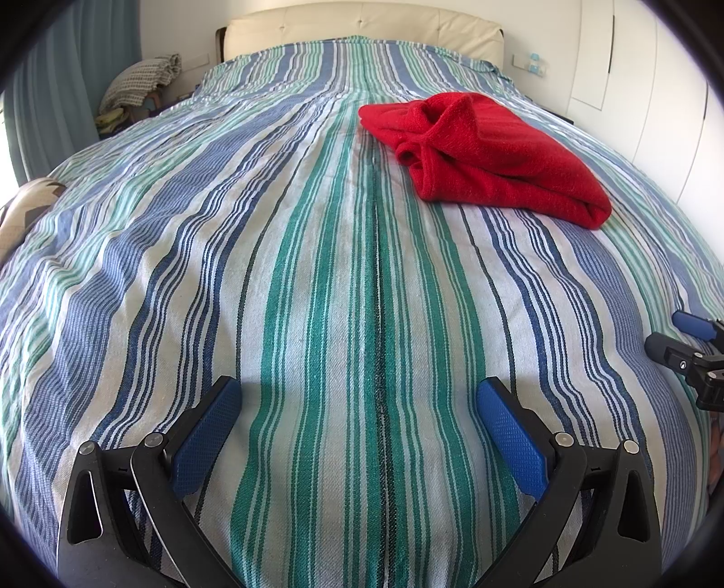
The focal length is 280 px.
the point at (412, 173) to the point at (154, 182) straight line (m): 0.233
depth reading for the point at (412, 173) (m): 0.182
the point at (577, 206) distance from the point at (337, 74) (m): 1.123
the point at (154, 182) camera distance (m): 0.197
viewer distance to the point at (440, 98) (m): 0.152
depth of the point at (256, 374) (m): 0.098
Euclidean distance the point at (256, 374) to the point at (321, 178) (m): 0.143
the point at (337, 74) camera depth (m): 0.860
